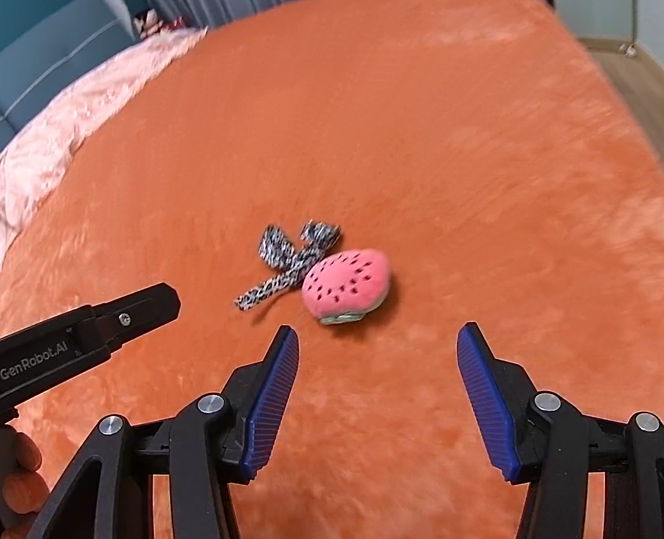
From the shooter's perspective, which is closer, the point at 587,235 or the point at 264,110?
the point at 587,235

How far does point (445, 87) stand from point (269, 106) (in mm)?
306

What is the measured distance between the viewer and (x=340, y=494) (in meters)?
0.207

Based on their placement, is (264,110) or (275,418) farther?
(264,110)

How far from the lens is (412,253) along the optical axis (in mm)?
301

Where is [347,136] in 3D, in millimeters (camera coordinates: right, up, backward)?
(17, 171, -440)

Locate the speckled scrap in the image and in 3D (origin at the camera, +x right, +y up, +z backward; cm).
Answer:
(284, 269), at (-4.5, 0.0, -33.7)

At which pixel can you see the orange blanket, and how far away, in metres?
[433, 116], 0.408 metres

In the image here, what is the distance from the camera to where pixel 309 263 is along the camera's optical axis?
0.321m

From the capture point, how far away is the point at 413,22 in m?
0.653

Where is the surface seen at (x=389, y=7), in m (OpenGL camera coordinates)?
(0.137, 0.714, -0.782)

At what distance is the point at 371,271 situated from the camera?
0.267m

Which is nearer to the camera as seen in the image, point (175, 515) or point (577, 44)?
point (175, 515)

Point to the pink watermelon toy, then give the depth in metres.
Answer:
[346,285], 0.268 metres

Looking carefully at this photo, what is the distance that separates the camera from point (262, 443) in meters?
0.082

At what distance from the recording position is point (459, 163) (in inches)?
13.61

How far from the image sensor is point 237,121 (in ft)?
1.925

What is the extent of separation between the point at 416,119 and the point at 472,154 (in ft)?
0.353

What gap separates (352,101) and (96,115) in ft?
3.753

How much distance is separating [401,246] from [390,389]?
126 millimetres
